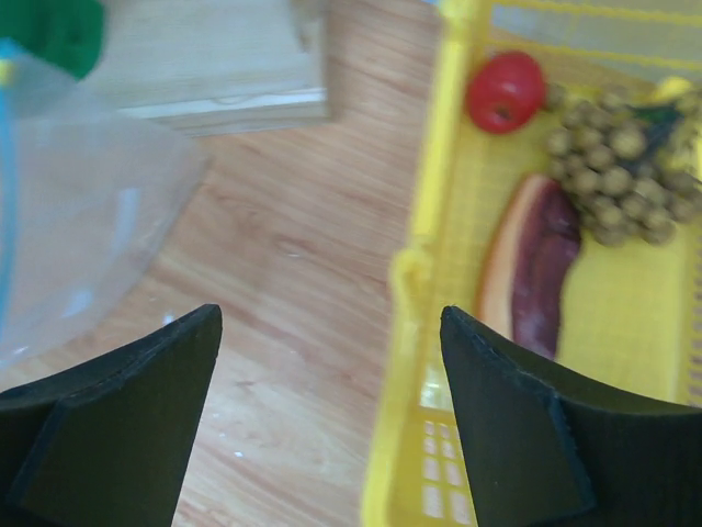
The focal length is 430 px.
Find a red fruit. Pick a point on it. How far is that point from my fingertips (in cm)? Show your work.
Where the fingertips would meet: at (329, 317), depth ≈ 14.9 cm
Red fruit: at (506, 93), depth ≈ 41.5 cm
Ahead = object depth - fingertip depth = 41.5 - 14.9 = 26.6 cm
Right of the fingertips ≈ 16.1 cm
Down from the fingertips ≈ -18.3 cm
Distance = √(ahead² + right² + down²) = √(26.6² + 16.1² + (-18.3)²) = 36.1 cm
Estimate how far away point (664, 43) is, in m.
0.391
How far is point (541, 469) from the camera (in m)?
0.075
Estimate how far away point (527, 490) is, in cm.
8.1
